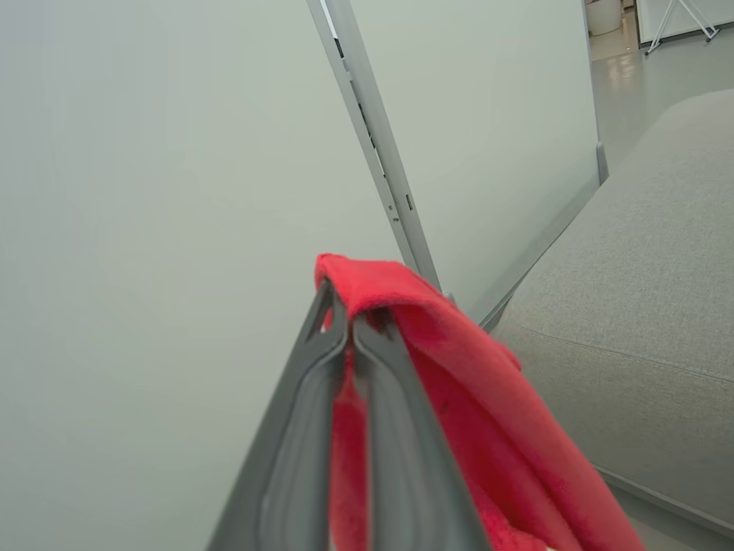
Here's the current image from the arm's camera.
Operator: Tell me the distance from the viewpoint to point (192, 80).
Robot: The camera is 0.480 meters from point (192, 80).
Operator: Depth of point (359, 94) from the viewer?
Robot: It's roughly 0.690 meters from the lens.
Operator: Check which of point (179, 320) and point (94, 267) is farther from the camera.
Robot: I'd go with point (179, 320).
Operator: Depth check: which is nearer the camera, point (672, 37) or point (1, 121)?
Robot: The closer one is point (1, 121).
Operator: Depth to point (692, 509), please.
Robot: Approximately 0.519 meters.
